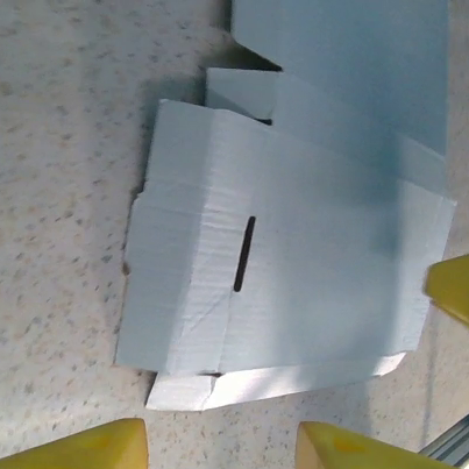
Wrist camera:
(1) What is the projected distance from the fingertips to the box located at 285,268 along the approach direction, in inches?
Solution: 6.3 inches.
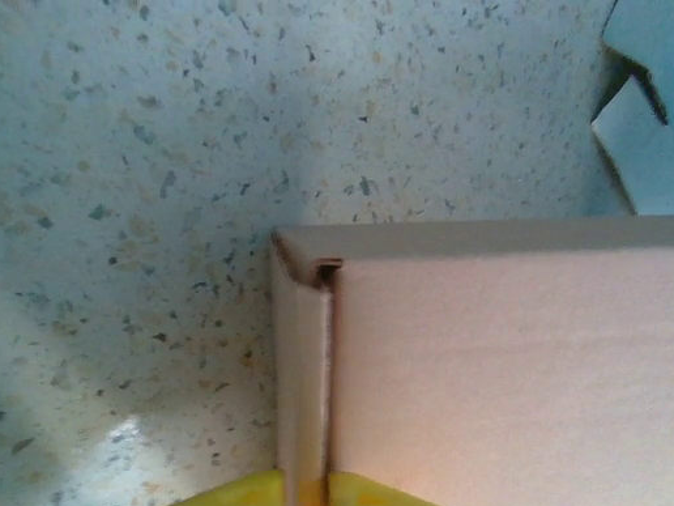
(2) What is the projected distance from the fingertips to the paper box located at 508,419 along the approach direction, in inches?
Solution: 0.9 inches.
